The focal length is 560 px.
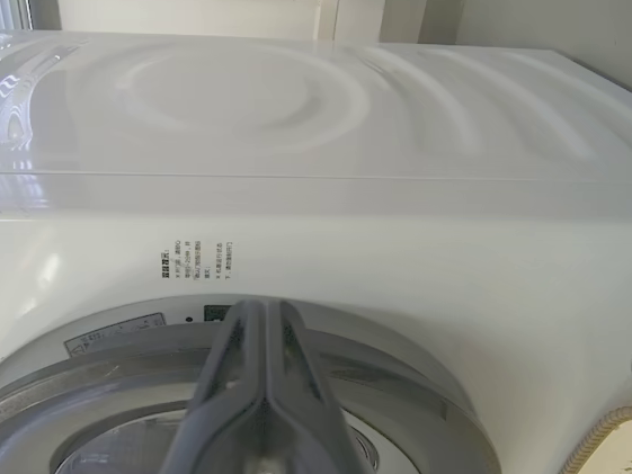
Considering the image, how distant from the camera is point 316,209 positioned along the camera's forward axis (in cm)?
34.0

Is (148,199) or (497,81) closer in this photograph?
(148,199)

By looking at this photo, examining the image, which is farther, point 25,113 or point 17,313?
point 25,113

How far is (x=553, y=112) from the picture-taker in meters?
0.51

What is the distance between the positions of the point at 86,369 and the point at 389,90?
361mm

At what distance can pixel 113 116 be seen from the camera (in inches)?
16.67

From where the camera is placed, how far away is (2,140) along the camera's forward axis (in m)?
0.38

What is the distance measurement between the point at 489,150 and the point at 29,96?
0.38 metres

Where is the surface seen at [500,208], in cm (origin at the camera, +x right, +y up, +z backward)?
(11.6, 1.8, -36.0)

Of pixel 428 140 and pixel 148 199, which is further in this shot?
pixel 428 140

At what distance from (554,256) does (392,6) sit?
80.7cm

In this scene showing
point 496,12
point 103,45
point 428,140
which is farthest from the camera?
point 496,12

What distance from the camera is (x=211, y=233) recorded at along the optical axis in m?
0.33

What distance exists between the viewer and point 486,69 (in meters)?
0.60

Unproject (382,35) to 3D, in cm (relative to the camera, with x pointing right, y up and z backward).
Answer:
(13.2, 40.2, -110.1)

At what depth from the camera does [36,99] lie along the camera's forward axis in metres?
0.44

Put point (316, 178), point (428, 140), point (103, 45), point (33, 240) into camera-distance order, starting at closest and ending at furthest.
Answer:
point (33, 240) → point (316, 178) → point (428, 140) → point (103, 45)

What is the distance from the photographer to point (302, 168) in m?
0.38

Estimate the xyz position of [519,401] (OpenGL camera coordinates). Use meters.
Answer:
(0.161, -0.131, -0.458)

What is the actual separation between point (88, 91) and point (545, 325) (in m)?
0.41

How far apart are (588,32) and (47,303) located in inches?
25.63

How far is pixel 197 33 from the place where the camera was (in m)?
1.03

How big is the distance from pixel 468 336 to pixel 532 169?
0.418ft
